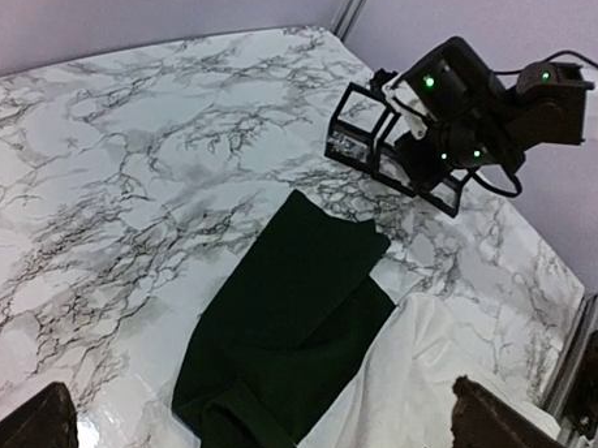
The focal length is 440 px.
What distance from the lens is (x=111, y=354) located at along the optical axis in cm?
32.6

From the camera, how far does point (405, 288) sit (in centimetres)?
49.3

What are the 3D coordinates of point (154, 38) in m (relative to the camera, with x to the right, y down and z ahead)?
(-0.208, -0.269, 0.582)

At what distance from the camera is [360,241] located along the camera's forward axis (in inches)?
19.34

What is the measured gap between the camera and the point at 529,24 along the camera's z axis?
0.614 m

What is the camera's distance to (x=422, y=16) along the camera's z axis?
0.747 m

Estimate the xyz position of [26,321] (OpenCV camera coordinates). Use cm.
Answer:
(-21.8, 8.4, 30.9)

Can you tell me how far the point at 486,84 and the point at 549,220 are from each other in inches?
17.76

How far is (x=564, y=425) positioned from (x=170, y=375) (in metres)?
0.490

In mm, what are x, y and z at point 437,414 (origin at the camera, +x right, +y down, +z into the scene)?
(137, 188, 398)

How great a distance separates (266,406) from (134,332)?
124 millimetres

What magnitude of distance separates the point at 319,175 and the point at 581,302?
0.480 m

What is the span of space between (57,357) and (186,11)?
1.649ft

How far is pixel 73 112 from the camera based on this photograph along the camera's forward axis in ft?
1.489

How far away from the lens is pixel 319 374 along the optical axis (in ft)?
1.209

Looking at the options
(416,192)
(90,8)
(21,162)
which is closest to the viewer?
(21,162)

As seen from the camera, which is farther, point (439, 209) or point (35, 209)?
point (439, 209)

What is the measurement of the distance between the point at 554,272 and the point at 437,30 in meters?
0.470

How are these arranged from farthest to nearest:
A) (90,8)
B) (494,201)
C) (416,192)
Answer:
(494,201), (416,192), (90,8)

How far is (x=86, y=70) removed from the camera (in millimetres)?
501

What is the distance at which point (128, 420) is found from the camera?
0.302 meters

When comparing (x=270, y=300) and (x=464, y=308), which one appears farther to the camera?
(x=464, y=308)

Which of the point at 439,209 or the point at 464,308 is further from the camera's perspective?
the point at 439,209
